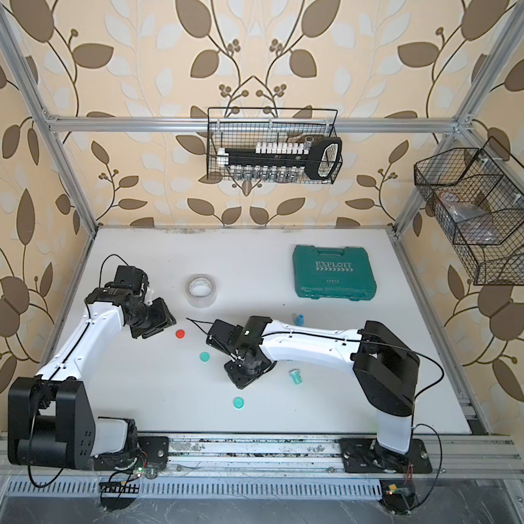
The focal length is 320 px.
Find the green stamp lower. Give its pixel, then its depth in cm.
(295, 374), 86.8 cm
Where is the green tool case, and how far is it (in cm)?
(318, 272), 104.3 cm
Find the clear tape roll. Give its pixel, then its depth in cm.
(201, 290), 104.3 cm
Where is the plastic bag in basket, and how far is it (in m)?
(475, 225), 0.713 m
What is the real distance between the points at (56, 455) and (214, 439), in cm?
44.9
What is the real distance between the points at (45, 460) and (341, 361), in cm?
43.6
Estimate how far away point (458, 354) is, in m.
0.958
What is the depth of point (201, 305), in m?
1.025
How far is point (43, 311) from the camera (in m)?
0.965
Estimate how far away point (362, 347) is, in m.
0.504
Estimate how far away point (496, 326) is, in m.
0.842
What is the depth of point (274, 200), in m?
1.166
